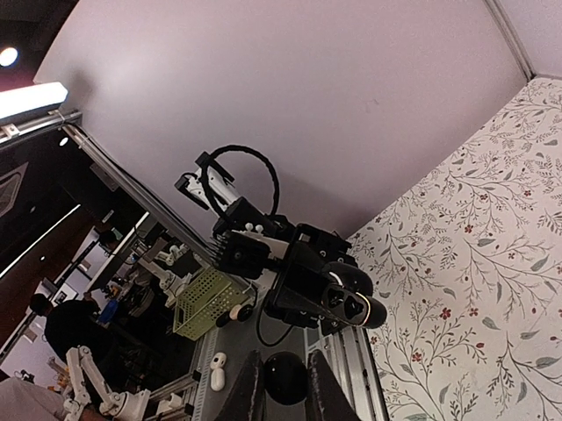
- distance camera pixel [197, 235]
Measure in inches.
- Its depth is about 31.1 in.
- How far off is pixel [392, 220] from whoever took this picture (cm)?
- It's roughly 64.0 cm from the lens.
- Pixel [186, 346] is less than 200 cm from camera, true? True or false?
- False
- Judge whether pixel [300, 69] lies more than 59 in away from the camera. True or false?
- False
